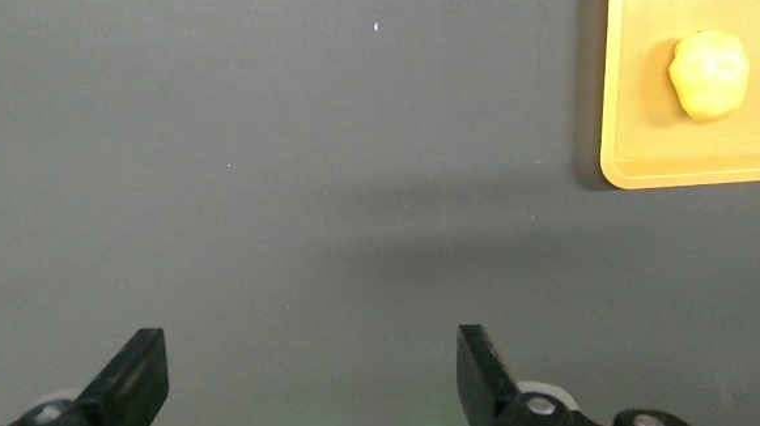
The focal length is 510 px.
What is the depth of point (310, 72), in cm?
54.0
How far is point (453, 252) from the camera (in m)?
0.59
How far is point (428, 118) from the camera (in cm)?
55.4
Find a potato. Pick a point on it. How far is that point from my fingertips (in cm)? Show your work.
Where the fingertips would meet: pixel (313, 360), depth ≈ 16.4 cm
Potato: pixel (709, 76), depth ≈ 49.9 cm
Ahead = object depth − fingertip depth = 49.9 − 16.4 = 33.5 cm
Right of the fingertips ≈ 37.2 cm
Down from the fingertips ≈ -15.4 cm
Total distance = √(ahead² + right² + down²) = √(33.5² + 37.2² + (-15.4)²) = 52.4 cm
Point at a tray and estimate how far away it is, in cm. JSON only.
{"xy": [615, 111], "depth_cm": 53.8}
